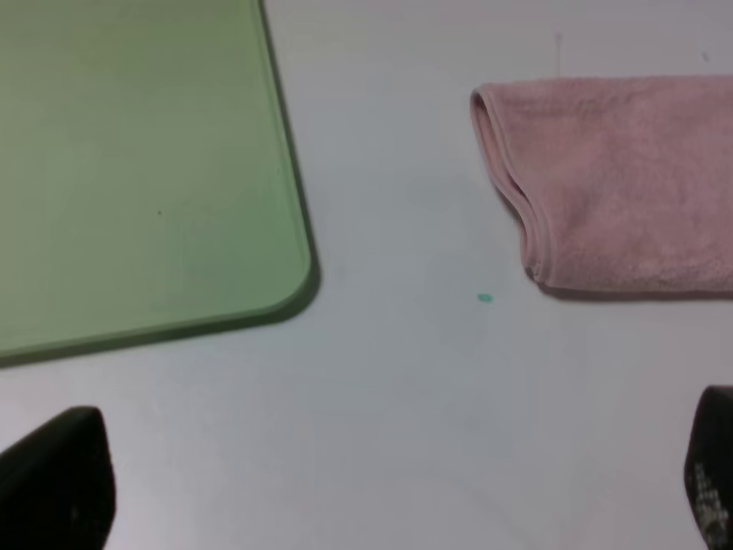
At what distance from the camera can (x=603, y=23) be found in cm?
54.9

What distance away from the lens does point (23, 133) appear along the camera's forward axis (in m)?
0.456

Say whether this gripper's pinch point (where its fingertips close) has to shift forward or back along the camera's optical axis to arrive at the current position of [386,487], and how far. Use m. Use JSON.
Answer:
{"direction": "forward", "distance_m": 0.229}

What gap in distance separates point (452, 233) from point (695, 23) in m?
0.294

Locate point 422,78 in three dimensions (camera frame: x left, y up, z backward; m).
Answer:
(-0.036, 0.146, -0.508)

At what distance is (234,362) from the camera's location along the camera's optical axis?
383 mm

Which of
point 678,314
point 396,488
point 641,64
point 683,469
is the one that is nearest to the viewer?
point 683,469

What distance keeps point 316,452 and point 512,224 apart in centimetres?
19.1

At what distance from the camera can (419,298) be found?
0.411 m

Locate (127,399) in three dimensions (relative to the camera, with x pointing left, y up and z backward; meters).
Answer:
(0.129, -0.063, -0.369)

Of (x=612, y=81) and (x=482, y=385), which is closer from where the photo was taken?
(x=482, y=385)

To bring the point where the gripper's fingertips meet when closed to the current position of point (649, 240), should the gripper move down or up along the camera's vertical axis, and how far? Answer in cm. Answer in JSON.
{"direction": "up", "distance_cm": 5.3}

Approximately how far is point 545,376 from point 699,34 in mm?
332

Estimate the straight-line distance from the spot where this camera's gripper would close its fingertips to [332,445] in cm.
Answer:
24.6

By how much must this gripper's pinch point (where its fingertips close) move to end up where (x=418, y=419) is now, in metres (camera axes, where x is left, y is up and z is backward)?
(-0.021, -0.045, -0.248)

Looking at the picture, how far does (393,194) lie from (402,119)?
67 mm

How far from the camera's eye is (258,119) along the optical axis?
475 millimetres

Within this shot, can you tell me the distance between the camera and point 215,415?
0.367m

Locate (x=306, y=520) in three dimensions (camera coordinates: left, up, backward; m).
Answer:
(0.032, -0.118, -0.342)

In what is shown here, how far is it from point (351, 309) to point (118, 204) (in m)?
0.160

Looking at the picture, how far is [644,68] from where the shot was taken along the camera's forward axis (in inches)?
20.60

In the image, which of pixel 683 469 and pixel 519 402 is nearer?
pixel 683 469

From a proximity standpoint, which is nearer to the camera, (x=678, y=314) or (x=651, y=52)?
(x=678, y=314)

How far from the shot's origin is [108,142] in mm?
456

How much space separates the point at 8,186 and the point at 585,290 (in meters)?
0.360

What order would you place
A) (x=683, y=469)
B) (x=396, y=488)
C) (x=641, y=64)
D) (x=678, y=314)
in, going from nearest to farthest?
(x=683, y=469), (x=396, y=488), (x=678, y=314), (x=641, y=64)

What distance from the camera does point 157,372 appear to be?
0.378 meters
